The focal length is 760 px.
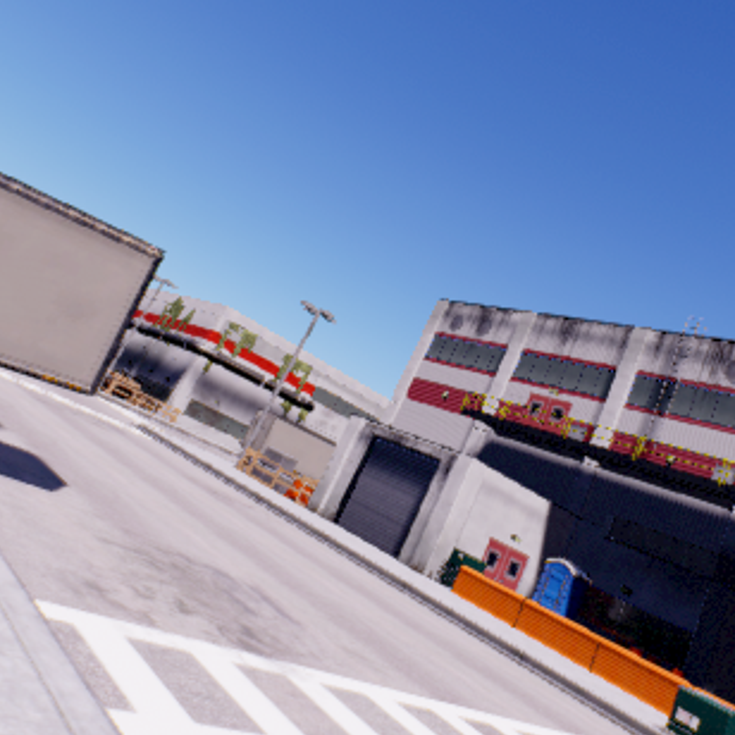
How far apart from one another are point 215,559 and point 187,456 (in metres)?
24.0

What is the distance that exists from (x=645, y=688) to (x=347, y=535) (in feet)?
46.2

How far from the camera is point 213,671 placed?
9260 millimetres

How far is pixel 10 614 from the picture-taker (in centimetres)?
726

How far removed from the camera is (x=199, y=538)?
698 inches

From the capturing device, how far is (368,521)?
117ft

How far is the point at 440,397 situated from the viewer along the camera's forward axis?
4749cm

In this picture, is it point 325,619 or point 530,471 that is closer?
point 325,619

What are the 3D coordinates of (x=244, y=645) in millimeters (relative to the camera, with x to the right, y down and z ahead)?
(-1464, 3486, 10879)

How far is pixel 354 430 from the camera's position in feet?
126

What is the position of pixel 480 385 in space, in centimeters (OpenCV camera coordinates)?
(695, 90, 4532)

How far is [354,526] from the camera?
3628 cm

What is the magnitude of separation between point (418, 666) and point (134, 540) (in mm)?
5459

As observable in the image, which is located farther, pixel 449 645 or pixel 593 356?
pixel 593 356

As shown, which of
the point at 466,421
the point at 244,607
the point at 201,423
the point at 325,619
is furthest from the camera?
the point at 201,423

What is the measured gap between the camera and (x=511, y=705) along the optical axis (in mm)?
15104

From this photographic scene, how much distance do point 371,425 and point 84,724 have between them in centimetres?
3229

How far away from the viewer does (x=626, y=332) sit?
128ft

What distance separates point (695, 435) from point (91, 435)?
24.8 m

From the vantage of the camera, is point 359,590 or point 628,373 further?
point 628,373

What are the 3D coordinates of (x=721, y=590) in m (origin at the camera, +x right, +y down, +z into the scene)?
(14.21, 8.76, 30.26)

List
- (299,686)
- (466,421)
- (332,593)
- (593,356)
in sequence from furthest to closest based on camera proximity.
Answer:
(466,421) → (593,356) → (332,593) → (299,686)

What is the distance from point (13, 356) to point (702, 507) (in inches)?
1109
